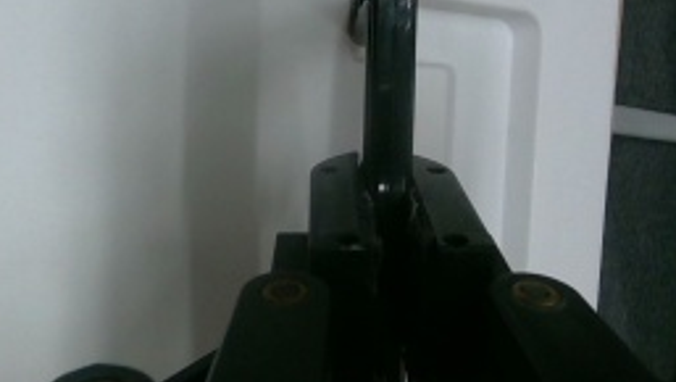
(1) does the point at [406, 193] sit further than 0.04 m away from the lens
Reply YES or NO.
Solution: YES
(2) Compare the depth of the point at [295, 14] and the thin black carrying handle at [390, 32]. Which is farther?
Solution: point at [295, 14]
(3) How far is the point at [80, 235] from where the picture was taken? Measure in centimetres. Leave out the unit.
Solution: 15.4
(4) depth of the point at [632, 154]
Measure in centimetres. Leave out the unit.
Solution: 143.5
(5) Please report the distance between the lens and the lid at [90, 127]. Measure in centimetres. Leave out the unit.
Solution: 15.1
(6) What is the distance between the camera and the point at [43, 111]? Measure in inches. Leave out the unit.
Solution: 5.6
